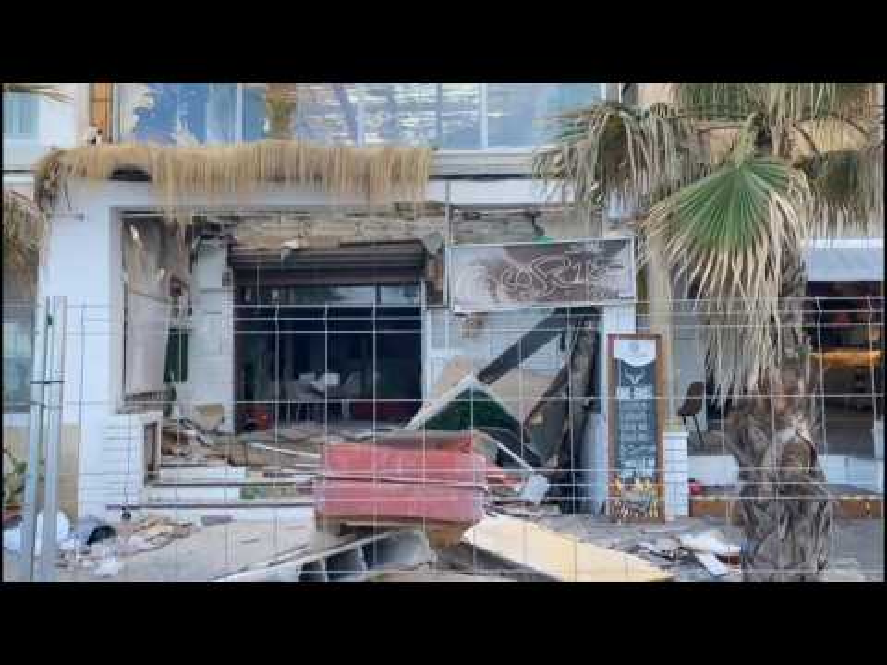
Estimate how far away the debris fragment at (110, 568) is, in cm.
653.9
